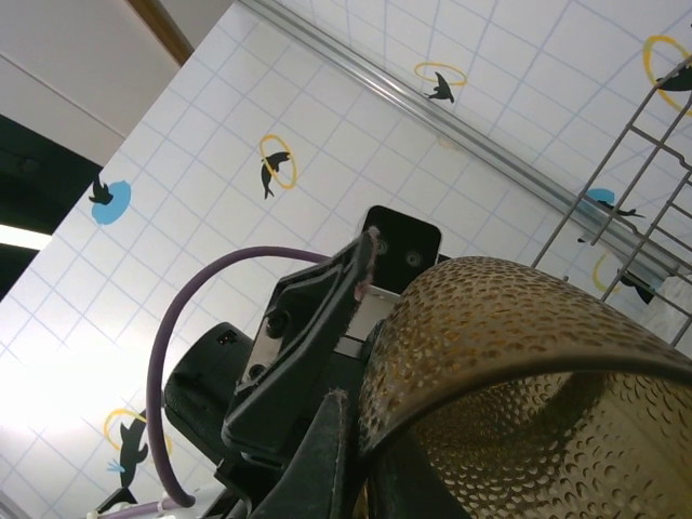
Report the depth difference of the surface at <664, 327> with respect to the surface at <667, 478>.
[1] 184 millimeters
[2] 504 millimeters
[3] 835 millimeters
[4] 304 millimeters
[2] 504 millimeters

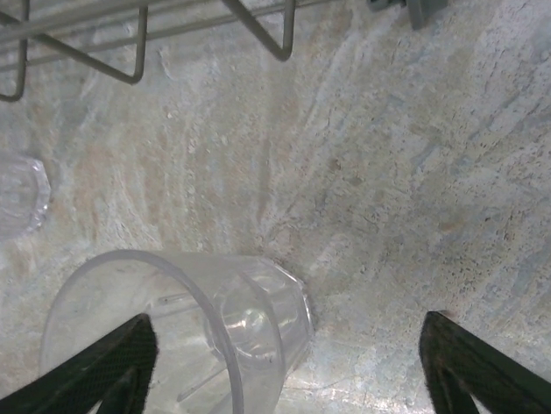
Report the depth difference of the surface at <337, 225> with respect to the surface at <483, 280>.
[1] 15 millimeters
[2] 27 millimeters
[2] 27 millimeters

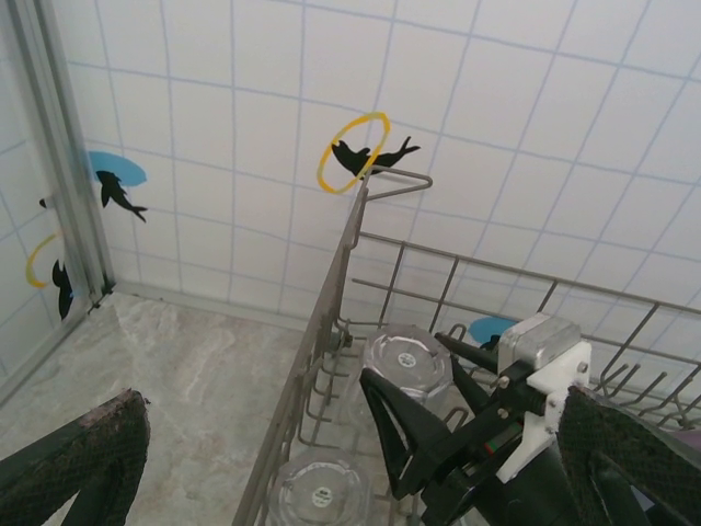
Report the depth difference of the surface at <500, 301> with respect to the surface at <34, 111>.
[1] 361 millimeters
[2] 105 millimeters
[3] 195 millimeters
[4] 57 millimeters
[2] 105 millimeters

